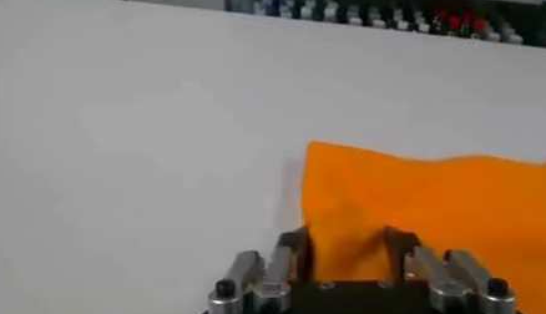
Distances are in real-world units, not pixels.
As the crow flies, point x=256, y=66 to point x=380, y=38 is 16.5 centimeters.
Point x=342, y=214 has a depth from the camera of 23.7 centimeters.
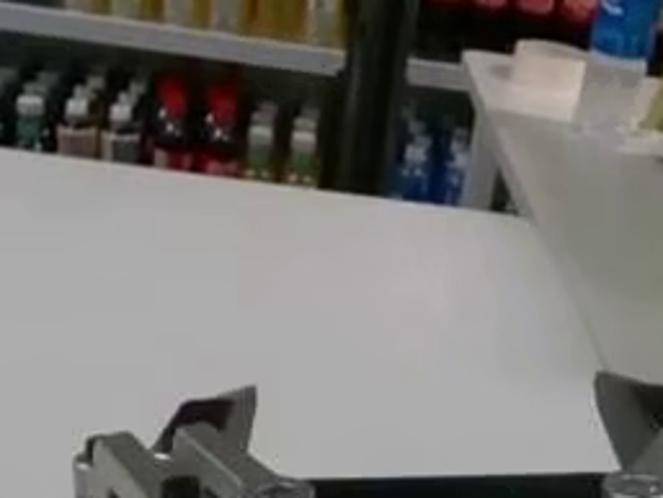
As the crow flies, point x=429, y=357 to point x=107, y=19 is 97.1 centimeters.
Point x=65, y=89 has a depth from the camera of 146.0 centimeters.
